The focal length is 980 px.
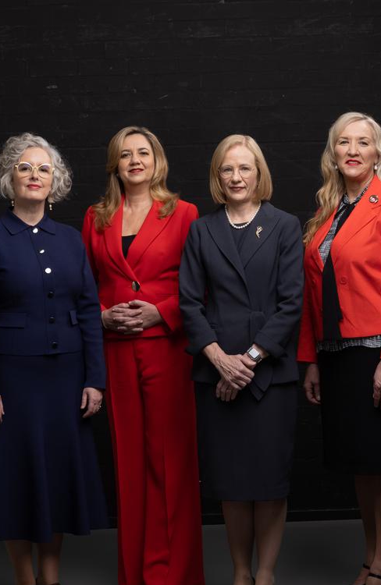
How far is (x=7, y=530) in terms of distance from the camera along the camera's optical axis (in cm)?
347

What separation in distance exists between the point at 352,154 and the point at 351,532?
2.08 m

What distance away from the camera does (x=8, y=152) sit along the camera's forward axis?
3.62m

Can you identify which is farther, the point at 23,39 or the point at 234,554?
the point at 23,39

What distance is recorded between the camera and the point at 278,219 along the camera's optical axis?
3517mm

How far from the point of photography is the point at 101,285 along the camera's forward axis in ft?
12.6

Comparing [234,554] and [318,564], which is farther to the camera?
[318,564]

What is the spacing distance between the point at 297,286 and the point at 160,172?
2.49ft

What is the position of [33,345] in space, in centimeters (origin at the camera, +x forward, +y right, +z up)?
(350, -56, -19)

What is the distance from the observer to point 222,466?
11.4 feet

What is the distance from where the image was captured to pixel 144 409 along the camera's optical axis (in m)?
3.77

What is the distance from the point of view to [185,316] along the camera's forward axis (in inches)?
138

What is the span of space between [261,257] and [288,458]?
727 millimetres

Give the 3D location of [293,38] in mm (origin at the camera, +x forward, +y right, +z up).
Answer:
(4959, 525, 1289)

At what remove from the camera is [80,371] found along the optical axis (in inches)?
142

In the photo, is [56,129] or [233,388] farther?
[56,129]

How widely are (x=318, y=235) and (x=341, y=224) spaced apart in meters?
0.11

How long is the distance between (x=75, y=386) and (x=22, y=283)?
43 centimetres

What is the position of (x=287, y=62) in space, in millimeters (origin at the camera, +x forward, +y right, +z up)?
(4963, 493, 1171)

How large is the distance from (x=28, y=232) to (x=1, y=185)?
0.69ft

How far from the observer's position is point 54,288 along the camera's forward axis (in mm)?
3540
